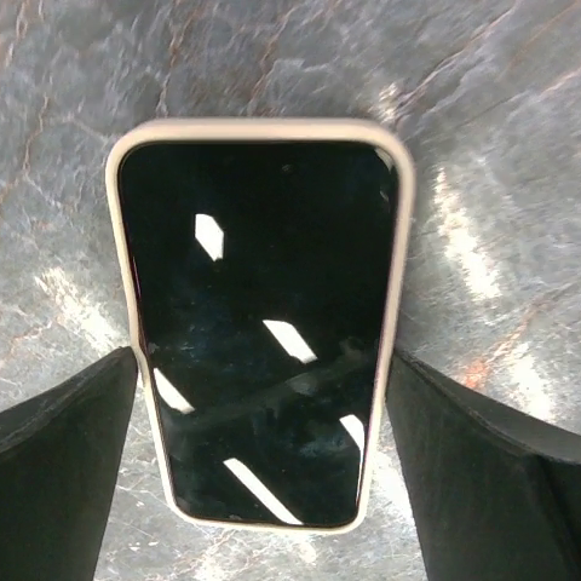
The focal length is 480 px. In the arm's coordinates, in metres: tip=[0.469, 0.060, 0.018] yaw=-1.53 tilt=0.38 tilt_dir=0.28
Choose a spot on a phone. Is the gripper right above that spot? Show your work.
Phone: at (263, 229)
Spot straight below the gripper: (259, 357)
Gap right in the image ~ 0.003 m
Gap up in the image ~ 0.046 m
Image right, in the arm's axes = (cos(yaw), sin(yaw)) = (cos(-1.53), sin(-1.53)) = (0.041, -0.999)
Image up, in the arm's axes = (-sin(yaw), cos(yaw)) = (0.999, 0.041)
Move = gap right * image right + gap up * image up = 0.003 * (0.041, -0.999) + 0.046 * (0.999, 0.041) = (0.046, -0.001) m
Goal = tip + move = (0.469, 0.060) + (0.046, -0.001) = (0.515, 0.059) m
Distance to move = sqrt(0.046**2 + (-0.001)**2) = 0.046 m
Lined up (within 0.02 m)? 0.046 >= 0.02, so no
